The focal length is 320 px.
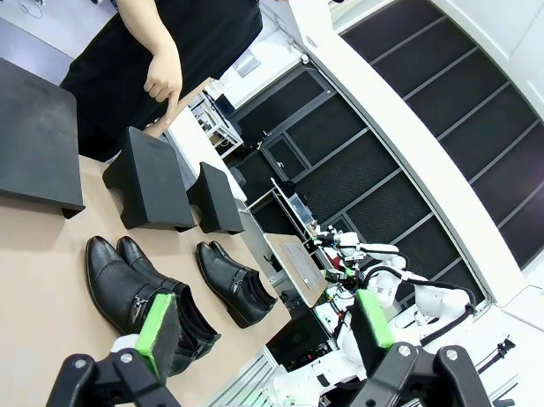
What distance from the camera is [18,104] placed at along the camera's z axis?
377 mm

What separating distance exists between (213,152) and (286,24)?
13.933 ft

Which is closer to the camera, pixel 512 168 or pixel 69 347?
pixel 69 347

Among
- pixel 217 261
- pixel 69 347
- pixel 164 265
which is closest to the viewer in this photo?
pixel 69 347

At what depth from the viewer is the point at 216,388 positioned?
558 millimetres

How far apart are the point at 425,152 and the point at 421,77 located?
1336 mm

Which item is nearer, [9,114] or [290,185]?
[9,114]

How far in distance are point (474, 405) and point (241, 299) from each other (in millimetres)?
769

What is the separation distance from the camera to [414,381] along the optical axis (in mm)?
95

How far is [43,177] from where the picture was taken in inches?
15.78

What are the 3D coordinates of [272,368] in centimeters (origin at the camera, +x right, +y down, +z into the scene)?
(0.5, 60.3, 106.2)

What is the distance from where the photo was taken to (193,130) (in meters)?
1.935

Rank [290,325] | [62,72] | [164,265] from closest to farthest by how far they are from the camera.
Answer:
1. [164,265]
2. [290,325]
3. [62,72]

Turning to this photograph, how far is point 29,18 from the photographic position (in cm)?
204.1

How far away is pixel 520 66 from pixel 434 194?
2.646m

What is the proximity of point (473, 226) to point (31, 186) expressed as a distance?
4.581 m

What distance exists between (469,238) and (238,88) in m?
4.616

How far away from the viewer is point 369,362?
0.117 metres

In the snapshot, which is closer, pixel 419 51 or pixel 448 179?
pixel 448 179

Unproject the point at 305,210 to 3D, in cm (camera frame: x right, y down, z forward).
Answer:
(49.1, 10.9, 466.4)

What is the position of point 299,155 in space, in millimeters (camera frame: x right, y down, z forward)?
(435, -764, 5036)

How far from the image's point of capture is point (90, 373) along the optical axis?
0.087 metres

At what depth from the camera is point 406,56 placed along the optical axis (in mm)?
4584
